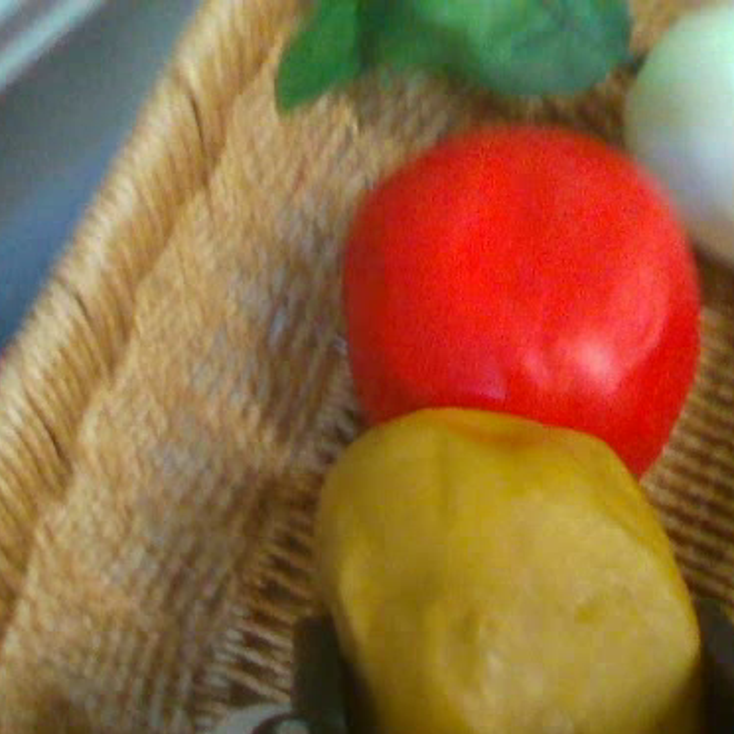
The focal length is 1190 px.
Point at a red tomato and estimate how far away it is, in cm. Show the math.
Location: (519, 275)
Edges: (345, 253), (698, 322)
Size in the image = sqrt((698 - 345)**2 + (322 - 253)**2) = 360 px
Actual size ~ 6.9 cm
Depth = focal length * actual size / size in the image = 1190 * 6.9 / 360 = 22.8 cm
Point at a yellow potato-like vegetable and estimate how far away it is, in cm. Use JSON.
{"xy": [515, 622], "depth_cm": 15.6}
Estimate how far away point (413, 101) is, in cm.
29.5
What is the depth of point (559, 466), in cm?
17.4
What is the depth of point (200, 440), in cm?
26.3
